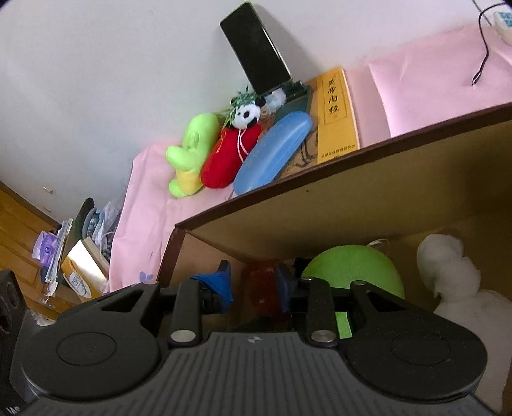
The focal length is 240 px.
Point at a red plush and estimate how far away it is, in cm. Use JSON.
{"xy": [219, 171], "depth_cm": 40.9}
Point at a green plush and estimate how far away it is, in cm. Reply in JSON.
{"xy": [187, 159], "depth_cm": 42.3}
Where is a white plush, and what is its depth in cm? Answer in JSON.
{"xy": [448, 273], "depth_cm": 10.4}
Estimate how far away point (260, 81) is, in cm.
35.1
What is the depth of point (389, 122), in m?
0.237
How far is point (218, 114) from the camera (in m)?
0.514
